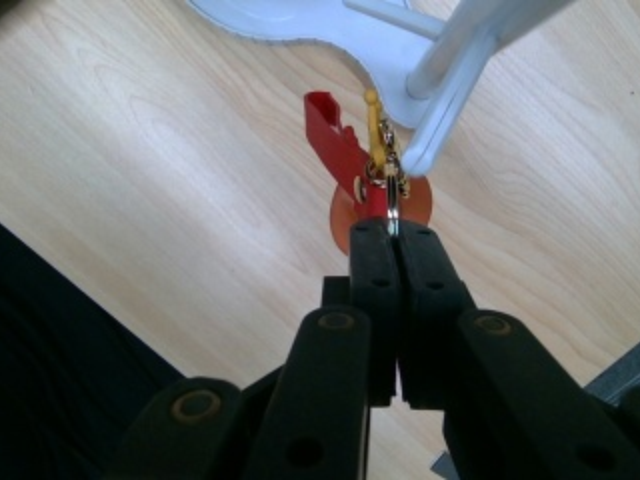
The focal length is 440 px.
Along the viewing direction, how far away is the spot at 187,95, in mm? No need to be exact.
308
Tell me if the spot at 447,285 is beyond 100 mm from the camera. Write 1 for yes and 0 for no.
0
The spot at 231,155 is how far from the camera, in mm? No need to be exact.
315
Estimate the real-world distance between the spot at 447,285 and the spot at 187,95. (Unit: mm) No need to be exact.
277
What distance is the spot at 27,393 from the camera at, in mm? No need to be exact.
411
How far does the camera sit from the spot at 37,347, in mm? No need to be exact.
399
